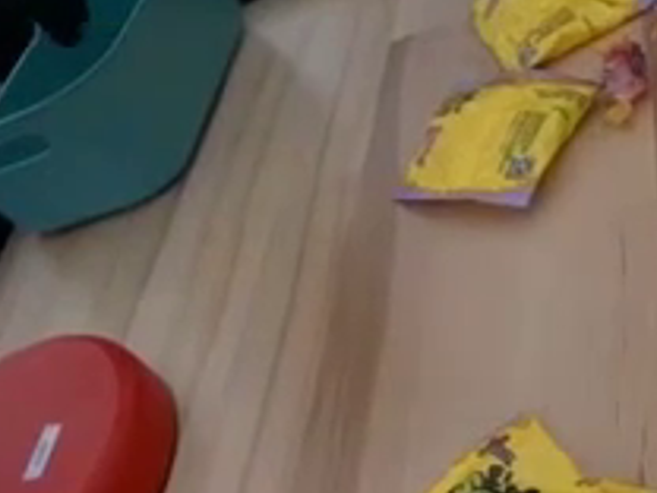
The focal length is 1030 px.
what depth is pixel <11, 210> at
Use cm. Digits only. 59.2
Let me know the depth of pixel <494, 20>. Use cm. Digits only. 50.8
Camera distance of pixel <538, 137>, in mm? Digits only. 411
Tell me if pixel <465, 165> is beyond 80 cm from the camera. No.
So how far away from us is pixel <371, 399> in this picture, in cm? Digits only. 37.6
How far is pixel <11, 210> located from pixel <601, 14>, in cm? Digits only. 33.2
